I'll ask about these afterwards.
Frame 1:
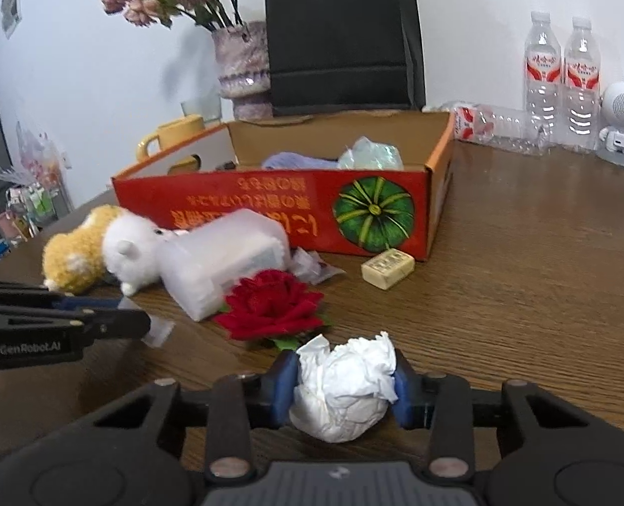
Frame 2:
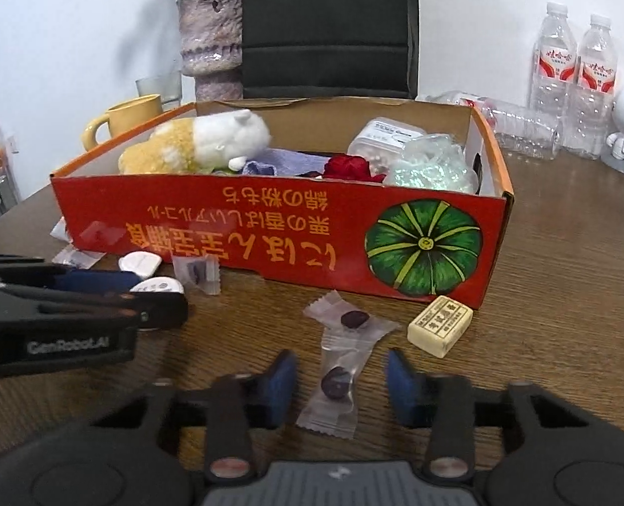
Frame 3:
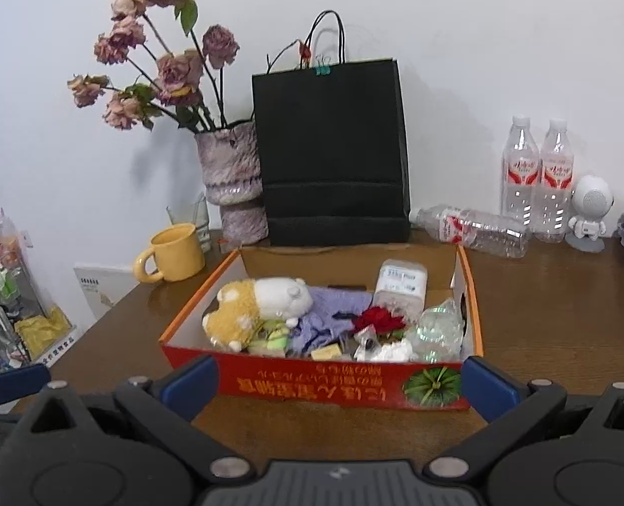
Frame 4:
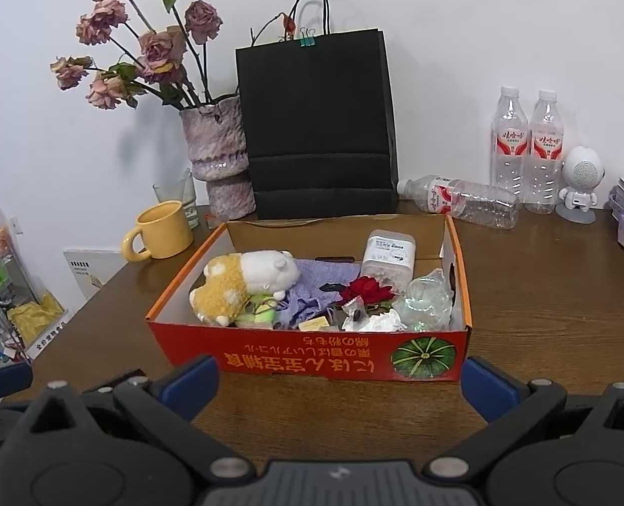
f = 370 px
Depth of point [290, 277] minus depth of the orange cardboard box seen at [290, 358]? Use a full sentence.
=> The depth gap between the orange cardboard box seen at [290, 358] and the farther point [290, 277] is 0.091 metres.
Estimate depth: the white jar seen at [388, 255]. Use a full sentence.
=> Relative to the camera, the white jar seen at [388, 255] sits at a depth of 0.454 metres.
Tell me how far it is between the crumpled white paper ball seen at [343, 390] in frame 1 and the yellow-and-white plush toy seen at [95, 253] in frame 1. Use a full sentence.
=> The Euclidean distance from the crumpled white paper ball seen at [343, 390] in frame 1 to the yellow-and-white plush toy seen at [95, 253] in frame 1 measures 0.270 metres.
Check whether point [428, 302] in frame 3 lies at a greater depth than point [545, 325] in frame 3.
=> yep
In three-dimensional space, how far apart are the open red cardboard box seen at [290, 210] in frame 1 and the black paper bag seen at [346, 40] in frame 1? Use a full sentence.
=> Between the open red cardboard box seen at [290, 210] in frame 1 and the black paper bag seen at [346, 40] in frame 1, the distance is 0.396 metres.
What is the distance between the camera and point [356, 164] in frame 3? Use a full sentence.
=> The range from the camera to point [356, 164] in frame 3 is 0.598 metres.
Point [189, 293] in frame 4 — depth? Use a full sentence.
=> The depth of point [189, 293] in frame 4 is 0.455 metres.
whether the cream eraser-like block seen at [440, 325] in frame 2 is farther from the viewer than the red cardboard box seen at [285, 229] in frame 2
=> nope
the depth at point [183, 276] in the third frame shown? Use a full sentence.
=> Measured from the camera, point [183, 276] in the third frame shown is 0.665 metres away.
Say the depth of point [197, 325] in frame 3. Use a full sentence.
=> Seen from the camera, point [197, 325] in frame 3 lies at a depth of 0.445 metres.
